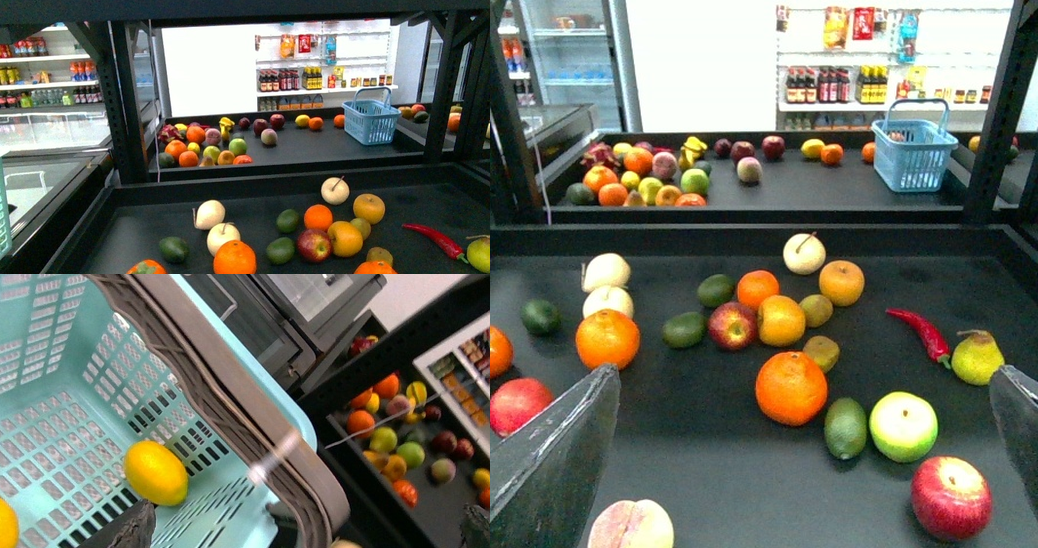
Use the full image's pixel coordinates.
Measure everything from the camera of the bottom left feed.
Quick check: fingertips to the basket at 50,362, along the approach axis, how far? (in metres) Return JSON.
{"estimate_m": 0.32}
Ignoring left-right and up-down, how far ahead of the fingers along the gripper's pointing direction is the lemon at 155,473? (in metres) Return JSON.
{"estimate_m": 0.26}
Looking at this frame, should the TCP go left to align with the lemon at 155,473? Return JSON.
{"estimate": true}
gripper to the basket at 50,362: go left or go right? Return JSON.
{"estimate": "left"}
